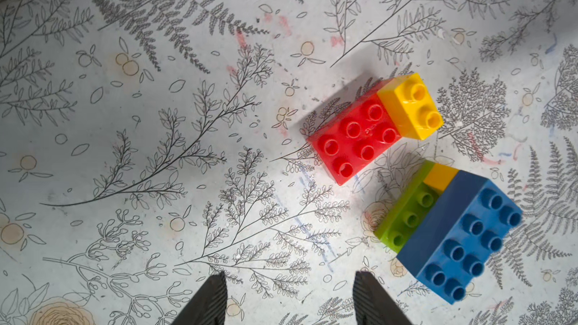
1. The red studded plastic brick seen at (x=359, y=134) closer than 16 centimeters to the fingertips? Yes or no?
Yes
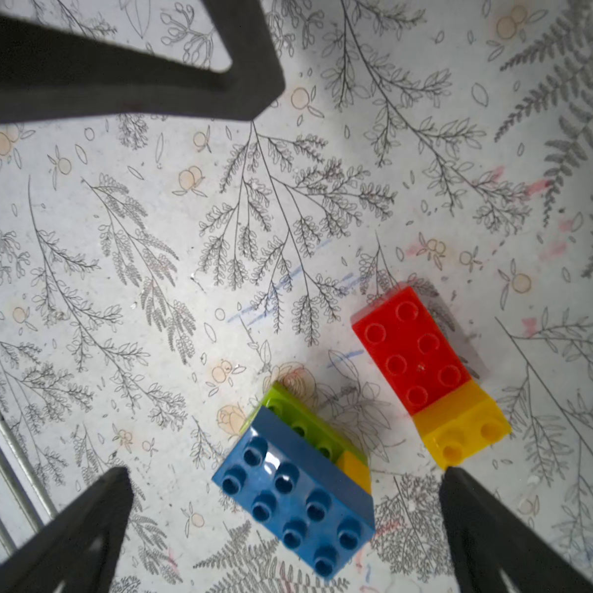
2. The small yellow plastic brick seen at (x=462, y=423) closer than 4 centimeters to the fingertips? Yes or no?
No
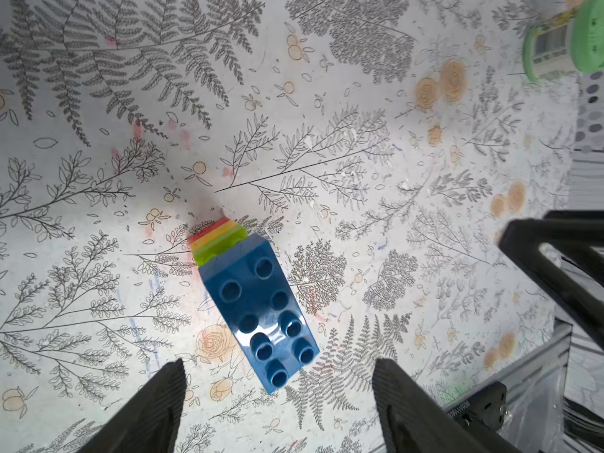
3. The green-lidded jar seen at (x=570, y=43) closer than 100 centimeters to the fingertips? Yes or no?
Yes
